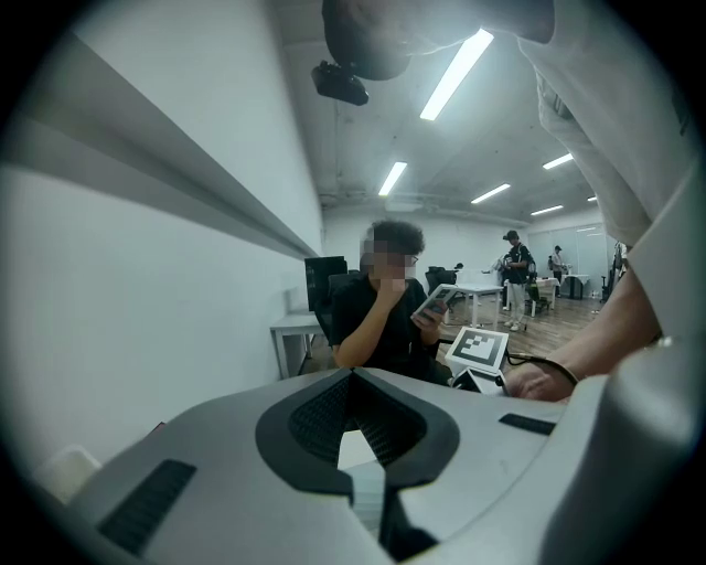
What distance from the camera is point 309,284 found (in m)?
1.44

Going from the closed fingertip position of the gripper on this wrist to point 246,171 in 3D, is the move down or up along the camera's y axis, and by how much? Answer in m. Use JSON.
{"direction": "up", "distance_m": 0.587}

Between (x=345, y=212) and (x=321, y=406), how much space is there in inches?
199.84

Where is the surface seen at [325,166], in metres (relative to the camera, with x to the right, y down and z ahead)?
(-0.562, -2.568, 3.127)

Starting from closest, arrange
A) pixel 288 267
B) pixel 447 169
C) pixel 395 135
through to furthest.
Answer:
pixel 288 267
pixel 395 135
pixel 447 169

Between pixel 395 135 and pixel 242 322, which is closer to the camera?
pixel 242 322

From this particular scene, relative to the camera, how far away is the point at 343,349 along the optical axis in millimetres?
604

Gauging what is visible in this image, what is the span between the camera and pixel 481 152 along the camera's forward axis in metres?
2.32

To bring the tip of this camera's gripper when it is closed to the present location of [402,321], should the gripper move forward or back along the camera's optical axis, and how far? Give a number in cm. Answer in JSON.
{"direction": "forward", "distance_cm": 57.7}

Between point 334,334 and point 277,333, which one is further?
point 277,333

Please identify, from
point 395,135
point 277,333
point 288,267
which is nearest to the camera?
point 277,333

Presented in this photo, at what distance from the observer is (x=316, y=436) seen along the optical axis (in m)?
0.07

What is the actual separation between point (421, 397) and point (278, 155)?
1.59 metres

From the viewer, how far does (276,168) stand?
1.03 metres

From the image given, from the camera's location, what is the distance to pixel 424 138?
2.29 meters

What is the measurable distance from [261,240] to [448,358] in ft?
4.30

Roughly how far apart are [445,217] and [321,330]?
549.1cm

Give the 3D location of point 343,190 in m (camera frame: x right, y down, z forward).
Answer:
(-0.232, -2.600, 4.205)

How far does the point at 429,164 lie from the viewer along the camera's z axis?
306.8 cm

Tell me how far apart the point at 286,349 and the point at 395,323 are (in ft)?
3.24

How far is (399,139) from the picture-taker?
7.859 ft

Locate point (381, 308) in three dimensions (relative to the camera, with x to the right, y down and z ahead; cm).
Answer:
(9.9, 8.0, 56.1)

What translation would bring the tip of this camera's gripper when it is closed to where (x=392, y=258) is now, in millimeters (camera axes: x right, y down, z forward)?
(130, -144, 451)

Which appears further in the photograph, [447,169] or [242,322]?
[447,169]

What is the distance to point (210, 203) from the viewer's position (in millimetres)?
564

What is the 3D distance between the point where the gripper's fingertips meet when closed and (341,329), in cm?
57.6

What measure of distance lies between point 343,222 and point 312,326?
4.02m
